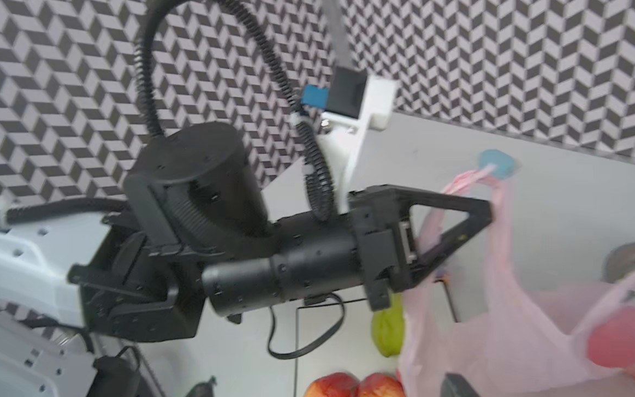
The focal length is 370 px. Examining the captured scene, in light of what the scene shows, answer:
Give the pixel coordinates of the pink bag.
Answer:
(549, 304)

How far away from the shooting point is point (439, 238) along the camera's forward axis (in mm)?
261

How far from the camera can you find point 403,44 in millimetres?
738

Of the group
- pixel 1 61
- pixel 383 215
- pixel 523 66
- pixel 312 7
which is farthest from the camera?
pixel 312 7

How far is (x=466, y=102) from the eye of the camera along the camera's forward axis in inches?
28.43

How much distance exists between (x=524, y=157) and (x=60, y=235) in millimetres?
654

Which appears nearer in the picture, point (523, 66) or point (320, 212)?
point (320, 212)

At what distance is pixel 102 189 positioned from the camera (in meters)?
0.61

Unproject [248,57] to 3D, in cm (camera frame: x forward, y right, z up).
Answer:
(73.0, -14.1, 27.0)

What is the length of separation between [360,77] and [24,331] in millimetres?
382

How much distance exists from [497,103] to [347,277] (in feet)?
1.91

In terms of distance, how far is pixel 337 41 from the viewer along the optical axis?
0.86 meters

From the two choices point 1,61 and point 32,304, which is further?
point 1,61

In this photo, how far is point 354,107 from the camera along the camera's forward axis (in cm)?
23.9

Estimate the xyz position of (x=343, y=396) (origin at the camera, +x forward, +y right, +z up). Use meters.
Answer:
(0.413, 0.028, -0.204)

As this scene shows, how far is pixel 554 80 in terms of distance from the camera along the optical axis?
23.46 inches

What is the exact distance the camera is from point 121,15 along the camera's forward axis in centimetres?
55.3

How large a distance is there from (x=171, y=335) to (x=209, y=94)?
1.789 feet
